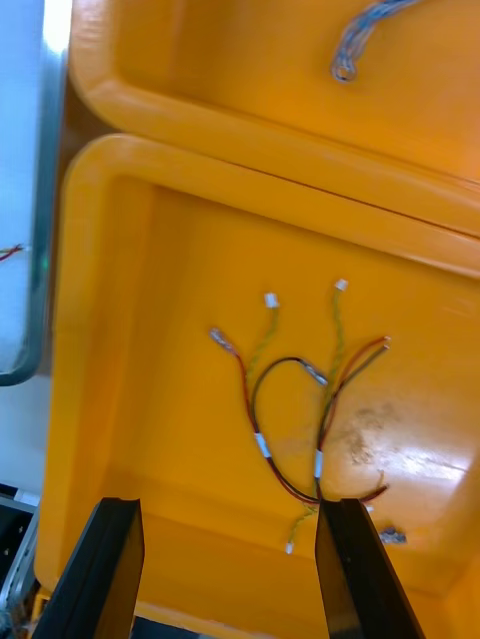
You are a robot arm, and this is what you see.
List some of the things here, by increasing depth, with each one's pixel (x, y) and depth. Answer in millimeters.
orange plastic bin: [247, 83]; 190 mm
orange plastic bin: [162, 246]; 230 mm
wire harness: [364, 357]; 245 mm

